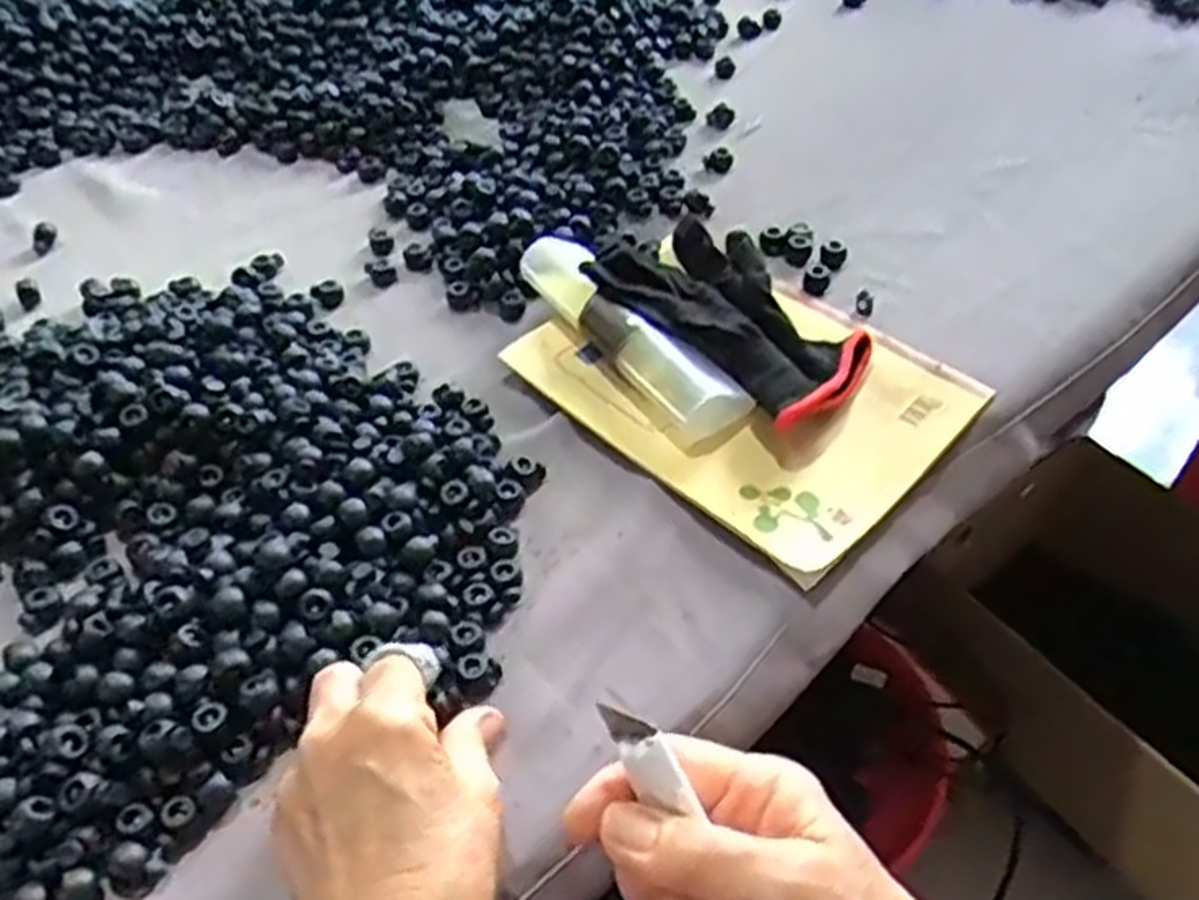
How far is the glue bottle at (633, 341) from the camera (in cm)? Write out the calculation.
Edges: (526, 248), (728, 429)
True span: about 14.0 cm
Span in the image = sqrt((728 - 526)^2 + (429 - 248)^2) = 271 px
Focal length: about 990 px
Distance from the camera = focal length * true span / span in the image = 990 * 14.0 / 271 = 51.1 cm
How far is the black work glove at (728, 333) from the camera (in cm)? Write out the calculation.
Edges: (613, 244), (836, 408)
True span: about 14.3 cm
Span in the image = sqrt((836 - 613)^2 + (408 - 244)^2) = 277 px
Distance from the camera = focal length * true span / span in the image = 990 * 14.3 / 277 = 51.1 cm
